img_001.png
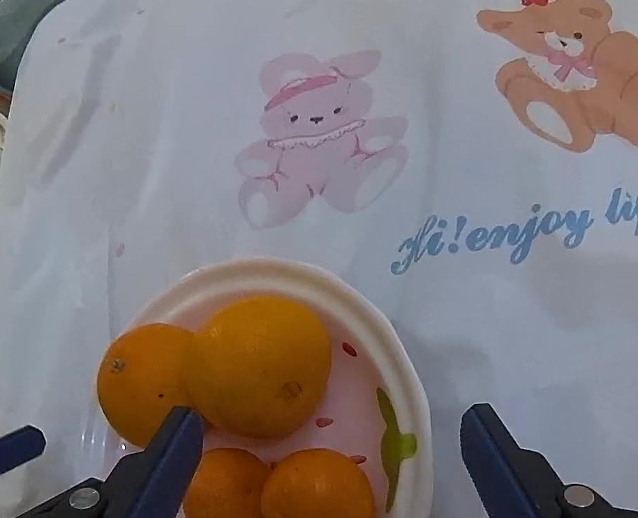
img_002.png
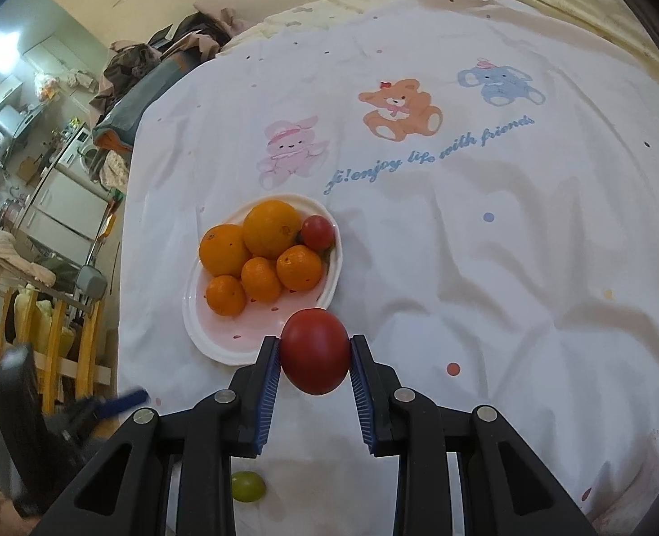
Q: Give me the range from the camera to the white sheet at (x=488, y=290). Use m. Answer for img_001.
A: Roughly 0.167 meters.
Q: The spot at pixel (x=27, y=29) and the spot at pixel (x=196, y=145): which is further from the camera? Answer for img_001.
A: The spot at pixel (x=27, y=29).
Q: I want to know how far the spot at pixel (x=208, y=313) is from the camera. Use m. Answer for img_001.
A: Roughly 0.222 meters.
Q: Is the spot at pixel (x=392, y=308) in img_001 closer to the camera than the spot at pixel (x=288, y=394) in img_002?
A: Yep.
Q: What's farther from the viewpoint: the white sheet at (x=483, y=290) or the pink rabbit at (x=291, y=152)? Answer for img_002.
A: The pink rabbit.
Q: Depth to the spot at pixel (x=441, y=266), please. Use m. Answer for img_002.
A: Roughly 0.219 meters.
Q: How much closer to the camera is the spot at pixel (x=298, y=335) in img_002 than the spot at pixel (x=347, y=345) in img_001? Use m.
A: 0.077 meters.
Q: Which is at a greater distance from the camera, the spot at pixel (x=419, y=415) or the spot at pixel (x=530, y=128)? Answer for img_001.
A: The spot at pixel (x=530, y=128).
